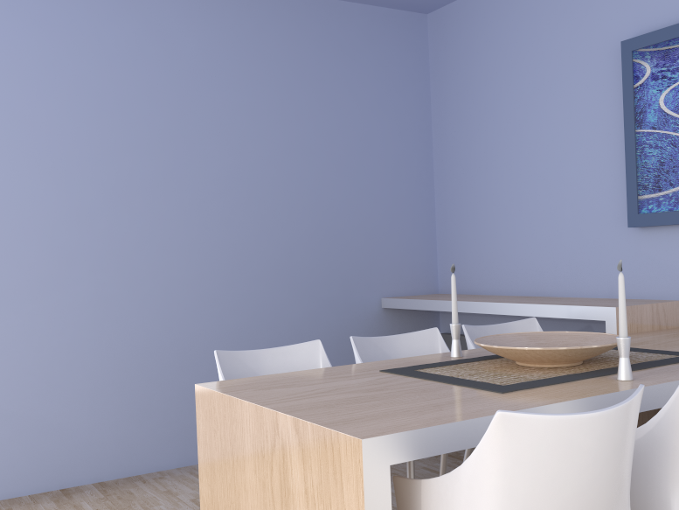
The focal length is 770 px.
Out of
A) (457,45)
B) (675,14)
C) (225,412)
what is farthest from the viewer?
(457,45)

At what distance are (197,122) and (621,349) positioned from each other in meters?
2.83

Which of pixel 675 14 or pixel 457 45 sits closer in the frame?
pixel 675 14

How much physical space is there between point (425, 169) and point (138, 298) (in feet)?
6.81

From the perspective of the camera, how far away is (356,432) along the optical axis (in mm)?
1700

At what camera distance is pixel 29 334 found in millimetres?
3842

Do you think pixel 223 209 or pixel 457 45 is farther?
pixel 457 45

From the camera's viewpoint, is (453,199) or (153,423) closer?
(153,423)

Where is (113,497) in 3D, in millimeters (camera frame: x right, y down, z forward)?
(-1090, 1166, 3723)

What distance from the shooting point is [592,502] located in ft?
5.28

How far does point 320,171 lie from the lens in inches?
186

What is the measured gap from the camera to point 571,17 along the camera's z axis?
4.11 m

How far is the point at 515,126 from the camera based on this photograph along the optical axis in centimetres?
449

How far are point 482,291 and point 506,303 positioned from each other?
0.84 metres

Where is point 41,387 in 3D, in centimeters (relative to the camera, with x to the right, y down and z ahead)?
(-148, 66, 386)

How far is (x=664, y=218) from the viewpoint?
3580mm

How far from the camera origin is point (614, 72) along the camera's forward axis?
12.7 ft

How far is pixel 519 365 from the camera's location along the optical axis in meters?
2.59

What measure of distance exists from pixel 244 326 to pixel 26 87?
1.70 metres

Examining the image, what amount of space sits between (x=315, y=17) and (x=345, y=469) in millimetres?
3585

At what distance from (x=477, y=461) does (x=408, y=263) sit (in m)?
3.50

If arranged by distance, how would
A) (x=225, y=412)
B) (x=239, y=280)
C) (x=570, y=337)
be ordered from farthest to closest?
(x=239, y=280) → (x=570, y=337) → (x=225, y=412)

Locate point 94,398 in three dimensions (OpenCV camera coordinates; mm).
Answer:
(-1262, 739, 3995)
